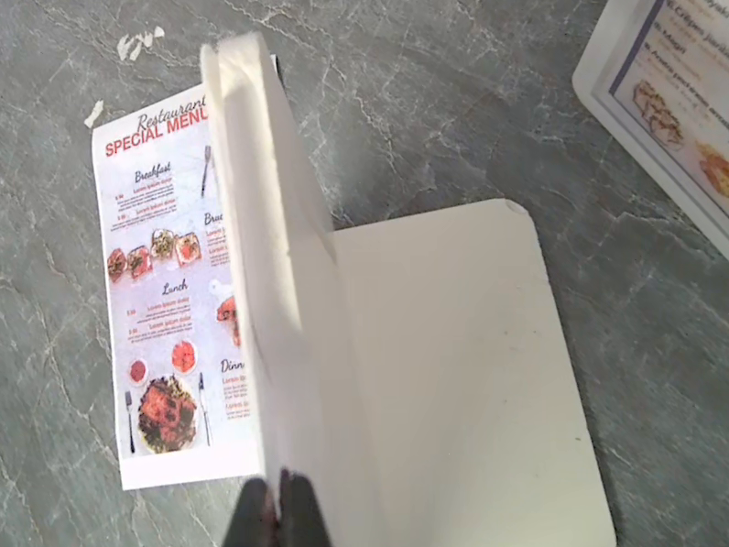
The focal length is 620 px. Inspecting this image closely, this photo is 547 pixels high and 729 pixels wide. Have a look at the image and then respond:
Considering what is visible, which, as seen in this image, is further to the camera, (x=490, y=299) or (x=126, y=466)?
(x=126, y=466)

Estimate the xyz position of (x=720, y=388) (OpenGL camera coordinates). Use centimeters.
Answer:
(13.6, -3.8, -27.6)

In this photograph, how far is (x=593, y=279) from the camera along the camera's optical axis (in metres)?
0.290

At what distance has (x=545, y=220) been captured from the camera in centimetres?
29.6

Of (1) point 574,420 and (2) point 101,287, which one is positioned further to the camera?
(2) point 101,287

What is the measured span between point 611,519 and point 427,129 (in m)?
0.173

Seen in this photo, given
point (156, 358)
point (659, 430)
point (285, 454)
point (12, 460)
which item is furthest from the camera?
point (12, 460)

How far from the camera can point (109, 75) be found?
0.375 meters

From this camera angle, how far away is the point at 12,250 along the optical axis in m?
0.392

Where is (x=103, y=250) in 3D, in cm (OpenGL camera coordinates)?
(-16.4, 1.4, -36.9)

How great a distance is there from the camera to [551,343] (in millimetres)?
289

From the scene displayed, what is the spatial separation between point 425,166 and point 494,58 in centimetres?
5.9

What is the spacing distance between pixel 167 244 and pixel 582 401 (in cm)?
22.6

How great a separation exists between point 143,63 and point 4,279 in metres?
0.169

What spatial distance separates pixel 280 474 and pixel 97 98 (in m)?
0.351

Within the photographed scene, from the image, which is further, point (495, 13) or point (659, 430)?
point (495, 13)

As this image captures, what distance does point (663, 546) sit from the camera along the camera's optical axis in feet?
0.924

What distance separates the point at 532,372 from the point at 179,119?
230 millimetres

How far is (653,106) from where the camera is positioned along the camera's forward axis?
0.251m

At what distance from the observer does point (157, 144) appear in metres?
0.358

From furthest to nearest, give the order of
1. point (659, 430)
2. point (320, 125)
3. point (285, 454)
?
point (320, 125), point (659, 430), point (285, 454)

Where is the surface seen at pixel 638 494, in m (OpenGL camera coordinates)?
(0.106, -0.079, -0.284)

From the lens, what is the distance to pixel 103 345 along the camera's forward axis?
1.198ft
